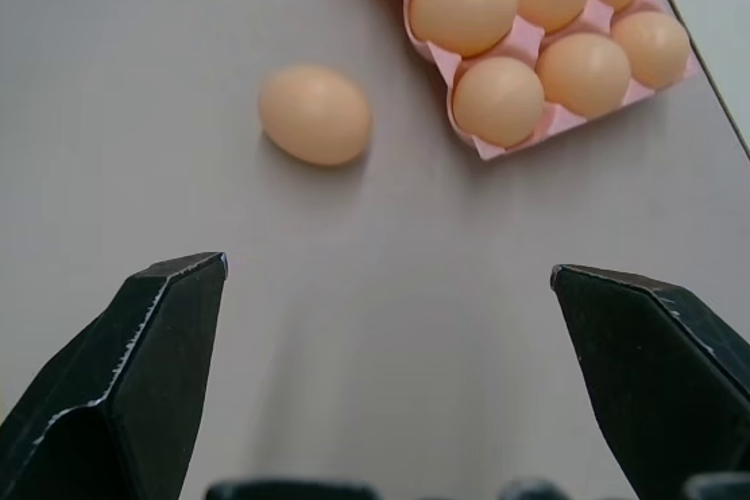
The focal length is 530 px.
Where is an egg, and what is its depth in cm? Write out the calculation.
Pixel: (314, 113)
Opposite edges: (259, 115), (371, 115)
Size in pixels = 371 - 259 = 112 px
Real size ~ 4.6 cm
Depth = focal length * real size / size in pixels = 530 * 4.6 / 112 = 21.8 cm
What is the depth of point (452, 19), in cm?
22.8
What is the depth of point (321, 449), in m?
0.20
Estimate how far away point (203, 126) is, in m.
0.23
